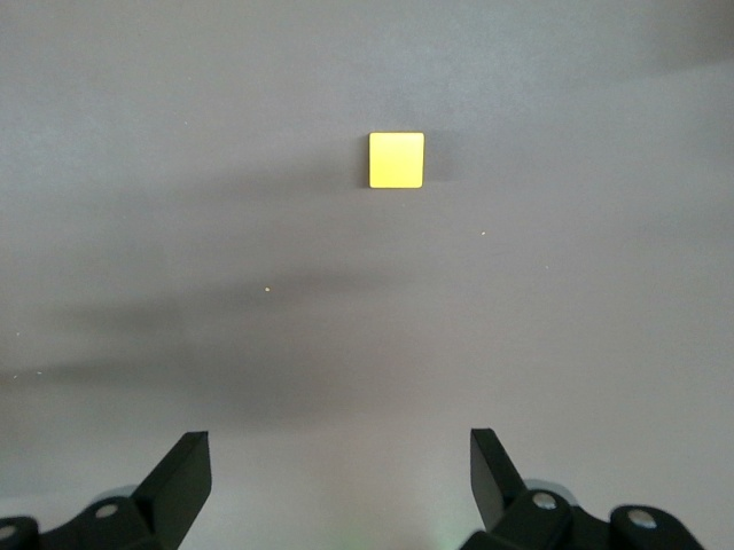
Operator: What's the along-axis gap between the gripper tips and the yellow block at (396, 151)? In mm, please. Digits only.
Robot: 259
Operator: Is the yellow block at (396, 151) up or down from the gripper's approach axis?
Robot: up
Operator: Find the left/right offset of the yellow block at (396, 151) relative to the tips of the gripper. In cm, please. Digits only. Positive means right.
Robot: 3.7
